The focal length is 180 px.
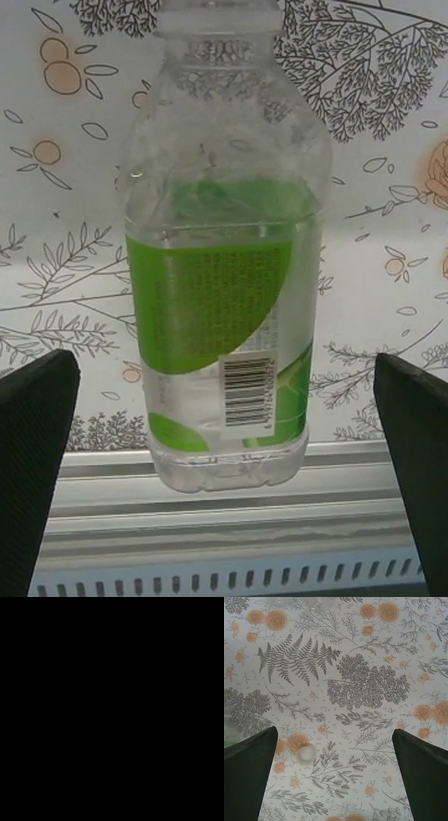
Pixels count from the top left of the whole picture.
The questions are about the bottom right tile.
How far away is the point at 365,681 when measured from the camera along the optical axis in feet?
1.13

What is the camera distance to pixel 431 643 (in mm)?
349

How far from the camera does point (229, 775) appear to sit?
8.4cm

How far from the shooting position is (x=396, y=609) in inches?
13.84

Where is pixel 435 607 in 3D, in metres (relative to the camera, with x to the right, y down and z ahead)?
(0.193, -0.197, 0.352)

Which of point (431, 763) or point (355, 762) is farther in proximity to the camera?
point (355, 762)

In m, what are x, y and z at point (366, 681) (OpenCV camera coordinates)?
(0.057, -0.052, 0.345)

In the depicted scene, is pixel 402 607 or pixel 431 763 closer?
pixel 431 763

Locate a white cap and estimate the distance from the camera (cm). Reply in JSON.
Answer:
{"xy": [304, 754], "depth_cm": 33.9}

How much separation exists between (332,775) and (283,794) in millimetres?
96

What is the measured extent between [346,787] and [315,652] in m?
0.26

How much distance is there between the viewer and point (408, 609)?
0.35 metres

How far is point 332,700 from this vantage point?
34.3cm

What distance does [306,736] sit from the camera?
0.34m

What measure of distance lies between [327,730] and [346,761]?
68 mm

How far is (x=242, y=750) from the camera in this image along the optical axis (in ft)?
0.31

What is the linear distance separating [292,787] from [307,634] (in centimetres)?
28.9
